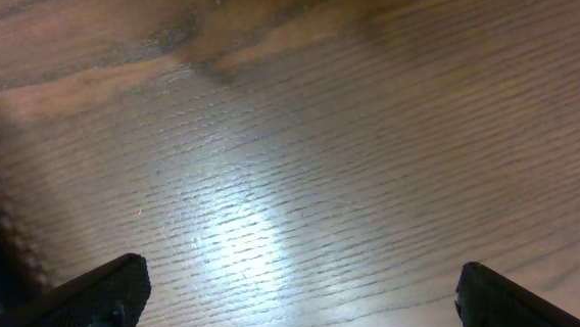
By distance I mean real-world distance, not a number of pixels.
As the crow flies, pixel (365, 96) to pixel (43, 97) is 6 inches.
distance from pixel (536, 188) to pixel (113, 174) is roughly 9 inches
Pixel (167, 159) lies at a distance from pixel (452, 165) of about 6 inches.
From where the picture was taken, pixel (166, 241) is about 7 inches away.
